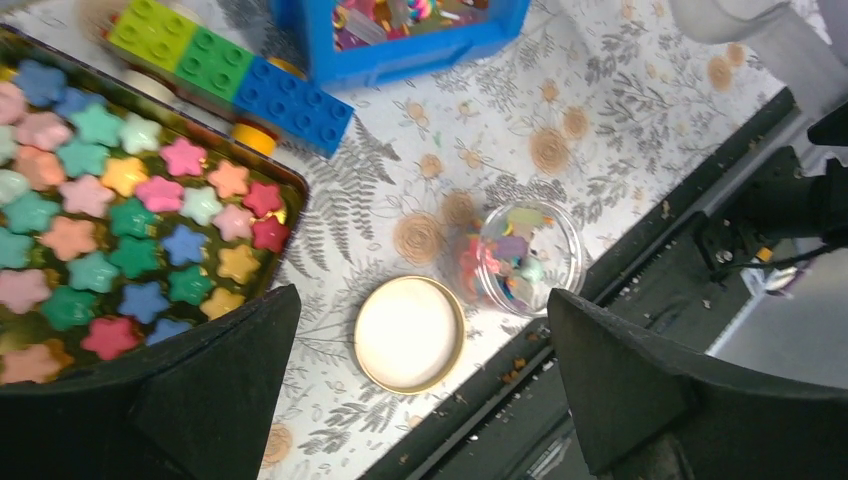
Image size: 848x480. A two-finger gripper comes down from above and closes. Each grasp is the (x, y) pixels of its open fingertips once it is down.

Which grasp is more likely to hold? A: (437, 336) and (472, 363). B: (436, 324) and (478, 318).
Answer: A

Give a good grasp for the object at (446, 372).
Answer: [[381, 403], [395, 369]]

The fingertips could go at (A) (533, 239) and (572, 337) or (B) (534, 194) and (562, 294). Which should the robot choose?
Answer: B

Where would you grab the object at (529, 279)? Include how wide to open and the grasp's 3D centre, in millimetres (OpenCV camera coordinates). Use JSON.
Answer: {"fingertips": [[475, 207], [502, 322]], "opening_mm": 90, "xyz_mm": [48, 16, 326]}

